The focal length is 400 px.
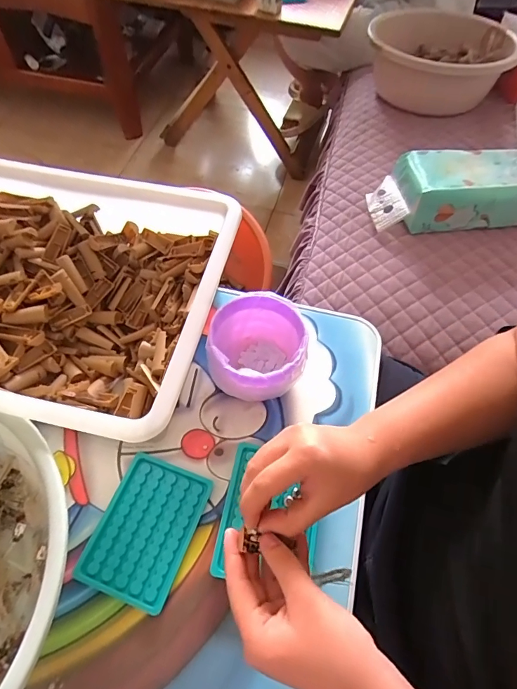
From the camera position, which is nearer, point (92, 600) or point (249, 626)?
point (249, 626)

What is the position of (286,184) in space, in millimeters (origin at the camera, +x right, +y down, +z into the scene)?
(108, -608, 1533)

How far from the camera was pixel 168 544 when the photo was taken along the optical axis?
1.340 feet

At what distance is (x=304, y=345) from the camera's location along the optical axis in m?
0.443

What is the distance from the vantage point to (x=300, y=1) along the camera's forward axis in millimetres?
1090

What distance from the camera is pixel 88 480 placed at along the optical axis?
1.465ft

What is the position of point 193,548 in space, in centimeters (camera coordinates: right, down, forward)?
(-6.6, 20.8, 41.3)

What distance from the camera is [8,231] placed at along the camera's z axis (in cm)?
51.0

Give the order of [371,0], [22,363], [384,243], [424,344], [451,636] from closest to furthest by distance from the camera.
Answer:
1. [451,636]
2. [22,363]
3. [424,344]
4. [384,243]
5. [371,0]

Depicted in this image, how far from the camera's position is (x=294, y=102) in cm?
153.5

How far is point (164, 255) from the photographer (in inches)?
21.39

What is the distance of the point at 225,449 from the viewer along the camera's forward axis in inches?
18.39

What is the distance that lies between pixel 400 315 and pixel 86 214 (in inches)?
19.54

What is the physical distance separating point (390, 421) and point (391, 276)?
0.416 metres

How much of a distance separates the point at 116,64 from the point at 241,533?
157.1 cm

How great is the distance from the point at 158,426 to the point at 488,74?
1039mm

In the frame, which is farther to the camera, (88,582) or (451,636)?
(88,582)

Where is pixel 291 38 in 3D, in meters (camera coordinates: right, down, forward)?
(0.091, -0.837, 1.105)

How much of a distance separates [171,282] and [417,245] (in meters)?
0.474

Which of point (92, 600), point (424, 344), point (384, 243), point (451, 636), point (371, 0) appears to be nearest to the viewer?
point (451, 636)

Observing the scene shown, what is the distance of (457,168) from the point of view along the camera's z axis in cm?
72.8

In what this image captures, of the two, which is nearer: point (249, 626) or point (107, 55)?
point (249, 626)

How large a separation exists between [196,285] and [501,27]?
1133 millimetres
